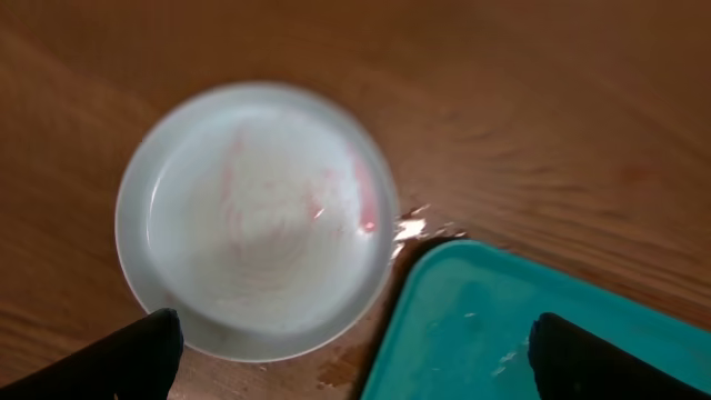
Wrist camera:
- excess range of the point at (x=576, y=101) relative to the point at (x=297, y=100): 2.3 in.
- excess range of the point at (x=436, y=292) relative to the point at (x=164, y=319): 7.8 in.
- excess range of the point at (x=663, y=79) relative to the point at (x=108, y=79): 2.6 in.
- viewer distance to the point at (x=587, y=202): 12.3 in.
